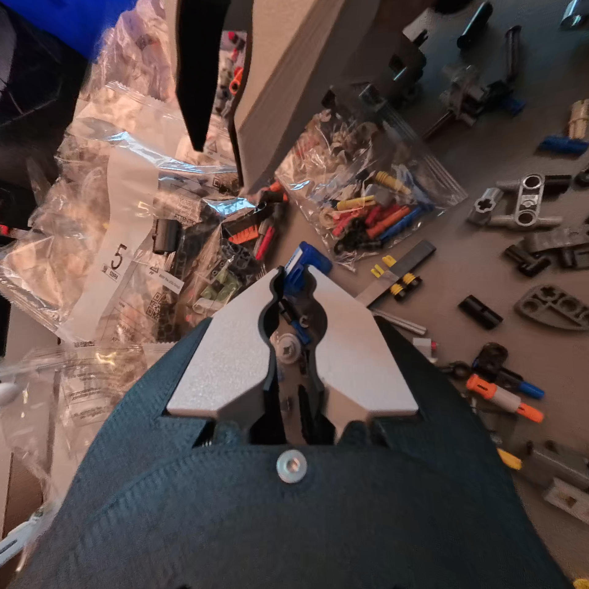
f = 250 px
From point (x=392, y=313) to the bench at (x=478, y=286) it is 4.1 centimeters.
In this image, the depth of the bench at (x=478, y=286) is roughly 11.8 centimeters.
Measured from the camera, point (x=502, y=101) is 11.7 centimeters away.
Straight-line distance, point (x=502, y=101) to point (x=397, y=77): 5.1 centimeters.
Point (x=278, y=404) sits 15.3 centimeters from the camera.
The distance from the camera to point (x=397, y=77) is 12.7 centimeters.
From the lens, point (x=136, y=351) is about 16.7 centimeters away.
